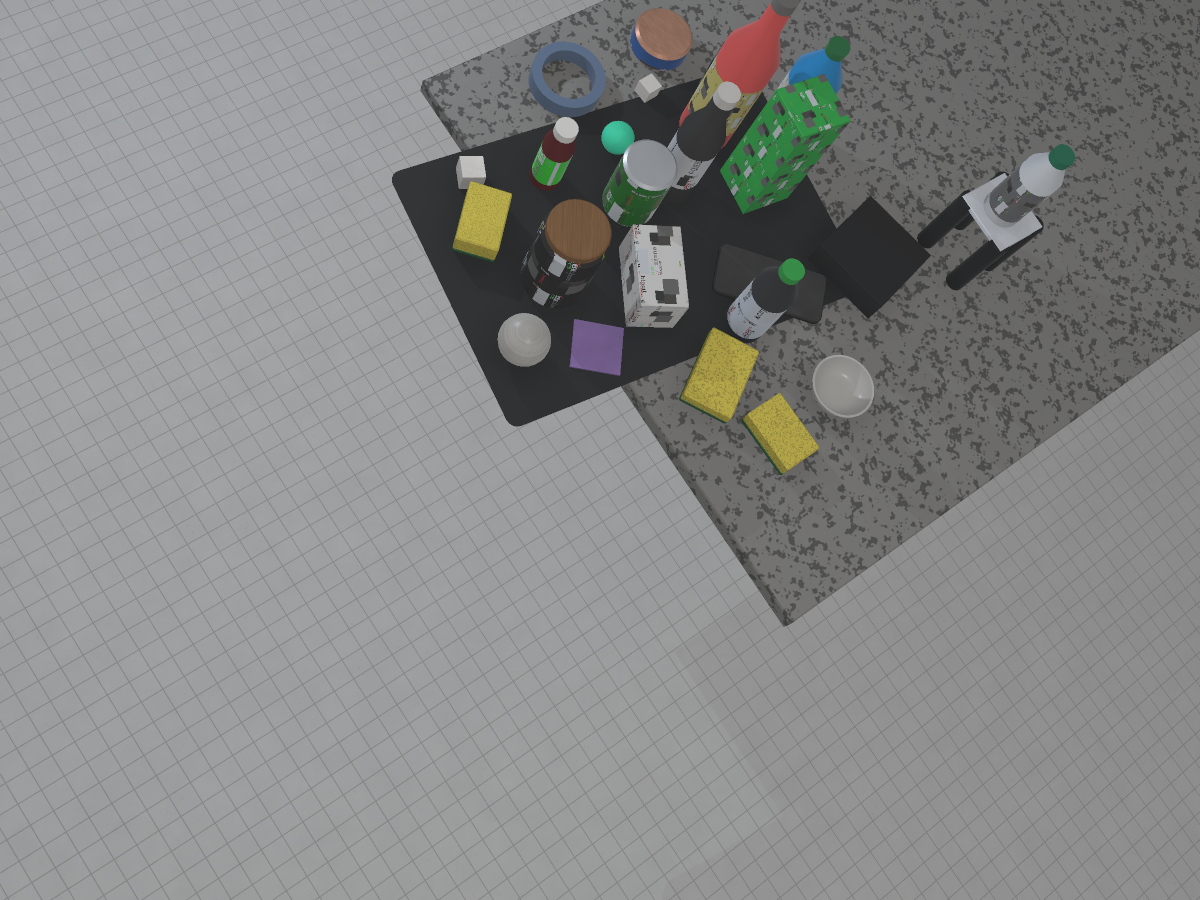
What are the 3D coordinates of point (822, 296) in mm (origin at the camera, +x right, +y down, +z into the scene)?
(308, -212, 1833)

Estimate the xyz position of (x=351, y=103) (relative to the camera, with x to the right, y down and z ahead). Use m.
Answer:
(-0.487, -0.680, 2.599)

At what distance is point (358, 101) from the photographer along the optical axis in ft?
8.54

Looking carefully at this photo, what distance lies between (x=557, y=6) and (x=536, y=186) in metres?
1.18

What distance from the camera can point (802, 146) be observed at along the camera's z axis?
1.69 metres

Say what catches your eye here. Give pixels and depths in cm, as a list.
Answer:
- can (661, 39): 186.1 cm
- bottle (745, 63): 168.1 cm

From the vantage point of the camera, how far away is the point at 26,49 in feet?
8.06

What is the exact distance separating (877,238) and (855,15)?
0.40 meters

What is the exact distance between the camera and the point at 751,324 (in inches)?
68.27

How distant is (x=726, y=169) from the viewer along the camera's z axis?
184.3 cm

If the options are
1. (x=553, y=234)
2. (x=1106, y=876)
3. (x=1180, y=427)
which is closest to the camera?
(x=553, y=234)

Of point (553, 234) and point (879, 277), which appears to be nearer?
point (553, 234)

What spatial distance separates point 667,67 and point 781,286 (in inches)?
16.73

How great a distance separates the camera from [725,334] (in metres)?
1.76

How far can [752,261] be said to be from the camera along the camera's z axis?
182.0 cm

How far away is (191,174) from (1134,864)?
2.22 meters

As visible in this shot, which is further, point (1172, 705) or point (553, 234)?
point (1172, 705)

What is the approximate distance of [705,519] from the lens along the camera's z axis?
8.299 feet
